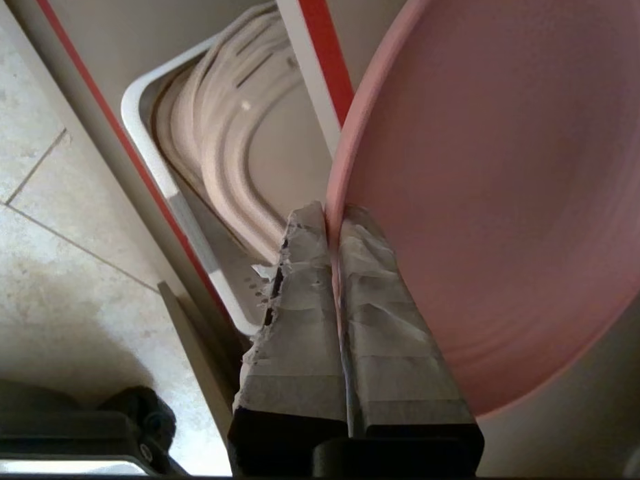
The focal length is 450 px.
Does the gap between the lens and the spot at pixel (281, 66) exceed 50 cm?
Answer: no
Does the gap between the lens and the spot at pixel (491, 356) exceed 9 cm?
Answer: yes
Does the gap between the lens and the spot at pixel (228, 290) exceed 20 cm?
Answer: yes
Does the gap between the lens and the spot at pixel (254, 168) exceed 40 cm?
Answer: no
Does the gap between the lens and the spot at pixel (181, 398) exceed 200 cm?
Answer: no
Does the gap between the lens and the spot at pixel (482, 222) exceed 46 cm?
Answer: no
